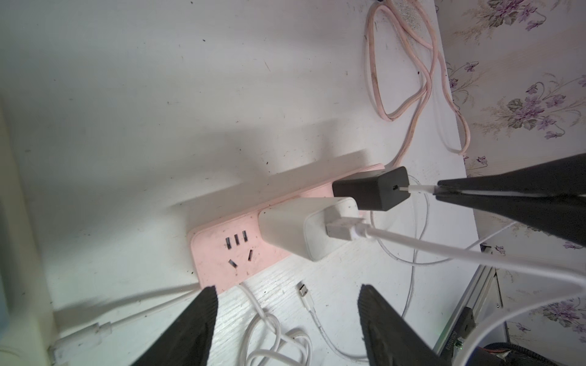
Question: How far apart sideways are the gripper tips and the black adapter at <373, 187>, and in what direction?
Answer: Right by 2.7 inches

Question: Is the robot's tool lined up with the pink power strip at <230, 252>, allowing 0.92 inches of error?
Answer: No

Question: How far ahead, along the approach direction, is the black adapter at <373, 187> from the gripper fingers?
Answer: 3.3 inches

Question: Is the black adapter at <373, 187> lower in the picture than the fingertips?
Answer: No

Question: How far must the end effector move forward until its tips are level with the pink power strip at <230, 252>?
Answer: 1.8 inches

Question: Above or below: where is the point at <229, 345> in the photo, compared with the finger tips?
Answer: Below

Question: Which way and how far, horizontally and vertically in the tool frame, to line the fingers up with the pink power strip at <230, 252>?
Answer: Left by 1.6 inches, down by 0.8 inches

